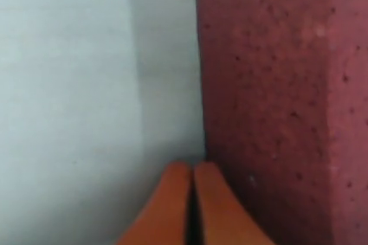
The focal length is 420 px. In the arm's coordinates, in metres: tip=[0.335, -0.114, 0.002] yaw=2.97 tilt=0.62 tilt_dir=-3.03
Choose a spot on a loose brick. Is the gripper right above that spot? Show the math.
Loose brick: pixel (328, 111)
Going straight down, the gripper lands at: (193, 197)
Offset right in the picture ≈ 0.002 m
Offset up in the picture ≈ 0.033 m
Picture right, in the arm's axes = (cos(yaw), sin(yaw)) = (cos(2.97), sin(2.97)) = (-0.985, 0.171)
Picture up, in the arm's axes = (-sin(yaw), cos(yaw)) = (-0.171, -0.985)
Move = offset right × picture right + offset up × picture up = 0.002 × (-0.985, 0.171) + 0.033 × (-0.171, -0.985) = (-0.008, -0.032) m
New position = tip + move = (0.335, -0.114) + (-0.008, -0.032) = (0.327, -0.146) m
Distance to move = √((-0.008)² + (-0.032)²) = 0.033 m
Lined up (within 0.02 m)? 0.033 ≥ 0.02, so no
